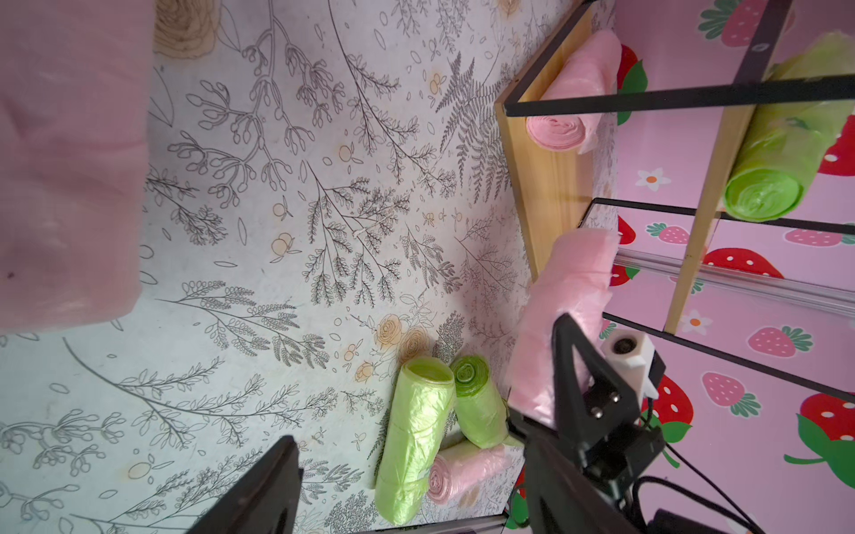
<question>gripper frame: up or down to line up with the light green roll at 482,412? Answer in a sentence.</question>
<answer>In the tool frame, pointing straight at the light green roll at 482,412 requires the gripper to move down.</answer>
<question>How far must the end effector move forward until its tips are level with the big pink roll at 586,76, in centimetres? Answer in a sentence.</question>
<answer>Depth-wise, along the approach, the big pink roll at 586,76 lies in front of the fingers by 26.9 centimetres.</answer>
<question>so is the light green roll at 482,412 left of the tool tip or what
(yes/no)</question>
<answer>No</answer>
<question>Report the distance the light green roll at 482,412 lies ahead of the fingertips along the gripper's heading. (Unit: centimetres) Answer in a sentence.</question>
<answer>The forward offset of the light green roll at 482,412 from the gripper's fingertips along the tool axis is 17.1 centimetres.</answer>
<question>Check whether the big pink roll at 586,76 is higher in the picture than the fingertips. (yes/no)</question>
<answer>Yes.</answer>
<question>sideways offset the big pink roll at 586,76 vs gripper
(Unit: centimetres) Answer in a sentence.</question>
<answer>Laterally, the big pink roll at 586,76 lies away from the gripper tips by 16.0 centimetres right.</answer>
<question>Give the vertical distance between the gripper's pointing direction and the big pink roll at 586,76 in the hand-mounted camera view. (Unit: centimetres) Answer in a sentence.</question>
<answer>From the hand camera's perspective, the big pink roll at 586,76 is offset from the gripper centerline by 11.9 centimetres up.</answer>
